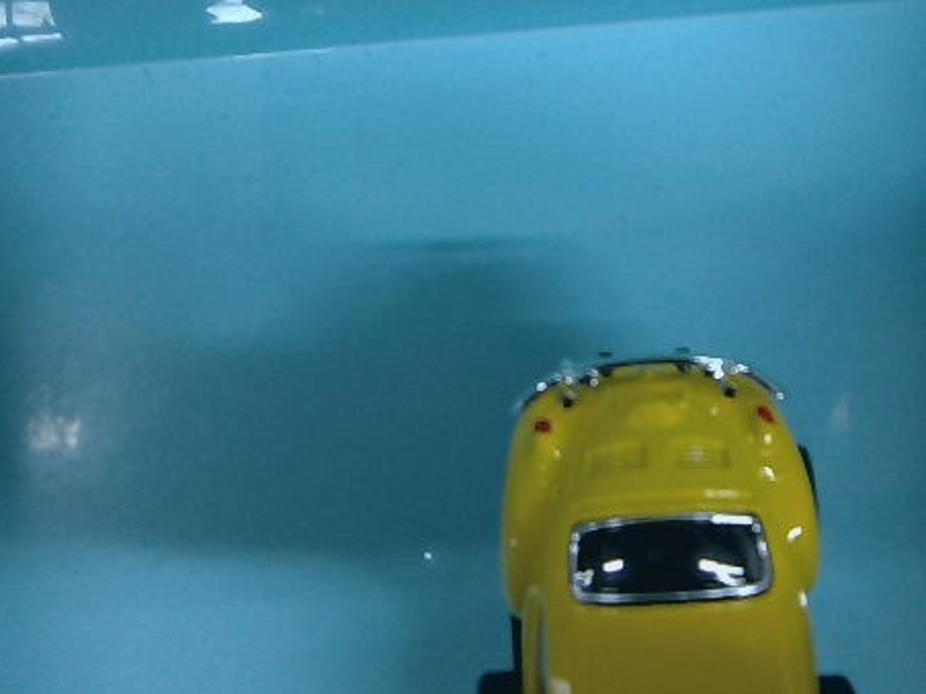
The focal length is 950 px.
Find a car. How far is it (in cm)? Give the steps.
Position in the image: (660, 512)
Edge pixels: (502, 527), (818, 527)
Size in the image = 818 - 502 = 316 px
True size ~ 4.2 cm
Depth = focal length * true size / size in the image = 950 * 4.2 / 316 = 12.6 cm
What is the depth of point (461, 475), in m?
0.199
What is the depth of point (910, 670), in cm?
19.6
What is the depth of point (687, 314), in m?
0.196
